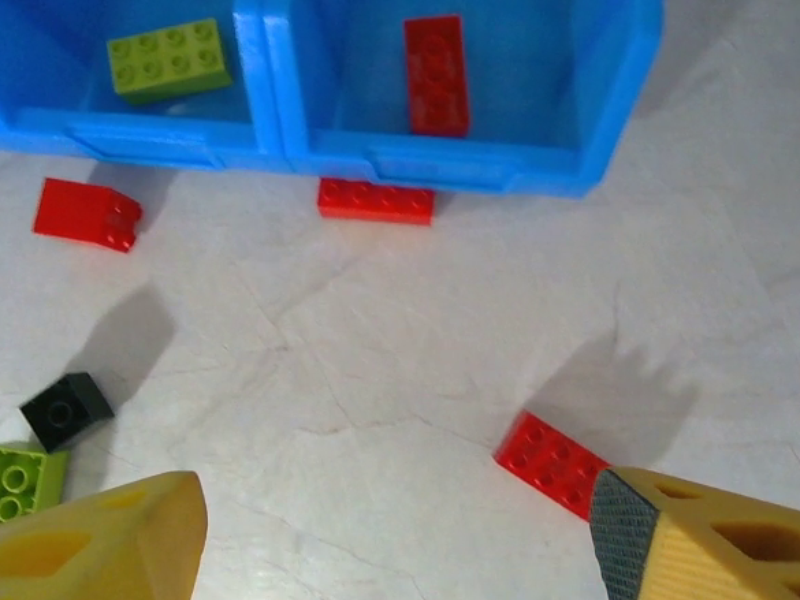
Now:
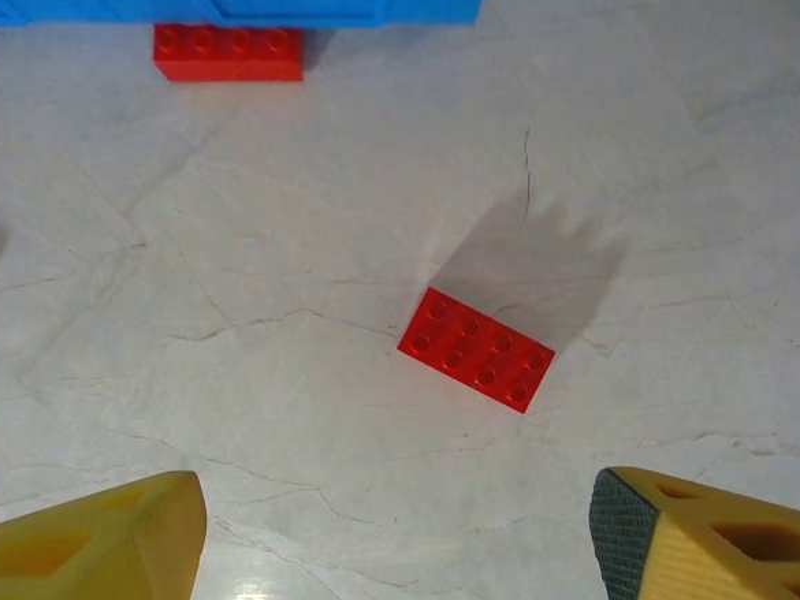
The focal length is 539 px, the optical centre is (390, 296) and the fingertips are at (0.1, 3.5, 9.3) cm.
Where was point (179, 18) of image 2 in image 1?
[344, 176]
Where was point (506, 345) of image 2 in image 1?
[590, 468]
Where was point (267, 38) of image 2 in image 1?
[411, 197]
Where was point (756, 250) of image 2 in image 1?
out of view
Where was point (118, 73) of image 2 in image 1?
[281, 206]
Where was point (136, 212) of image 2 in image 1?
[282, 320]
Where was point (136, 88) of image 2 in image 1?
[294, 219]
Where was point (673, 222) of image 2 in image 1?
[742, 371]
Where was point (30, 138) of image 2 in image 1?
[204, 252]
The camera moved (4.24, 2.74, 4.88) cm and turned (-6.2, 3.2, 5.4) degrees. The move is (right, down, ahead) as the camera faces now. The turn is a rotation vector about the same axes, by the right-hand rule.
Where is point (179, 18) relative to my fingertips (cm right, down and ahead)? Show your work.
Match in image 1: (344, 176)
Lens distortion: small
With the camera's turn undone = (344, 176) rotated by (6.2, -3.2, -5.4) degrees = (297, 119)
Shift in x = 297 - 179 = 118 px
Pixels from centre = 297 - 390 = -93 px
Depth = (focal length * move right - pixels from centre * move ahead) / shift = (539 * 4.24 - (-93) * 4.88) / 118 = (2285.36 - (-453.84)) / 118 = 2739.2 / 118 = 23.2 cm
Right of the camera ≈ -9.2 cm
Down from the camera ≈ -12.1 cm
Offset = (right, down, depth) - fingertips = (-9.2, -12.1, 23.2) - (0.1, 3.5, 9.3) = (-9.3, -15.6, 13.9) cm
If I closed now, would that point be between the fingertips? no
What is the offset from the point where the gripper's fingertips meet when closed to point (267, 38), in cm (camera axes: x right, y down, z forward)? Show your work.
Match in image 1: (411, 197)
Lens distortion: small
With the camera's turn undone = (411, 197) rotated by (6.2, -3.2, -5.4) degrees = (369, 135)
Shift in x = 369 - 267 = 102 px
Pixels from centre = 369 - 390 = -21 px
Depth = (focal length * move right - pixels from centre * move ahead) / shift = (539 * 4.24 - (-21) * 4.88) / 102 = (2285.36 - (-102.48)) / 102 = 2387.84 / 102 = 23.4 cm
Right of the camera = (x - centre x) * depth / focal length = (267 - 390) * 23.4 / 539 = -5.3 cm
Down from the camera = (y - centre y) * depth / focal length = (38 - 296) * 23.4 / 539 = -11.2 cm
Offset = (right, down, depth) - fingertips = (-5.3, -11.2, 23.4) - (0.1, 3.5, 9.3) = (-5.4, -14.7, 14.1) cm
If I closed now, would that point be between the fingertips? no
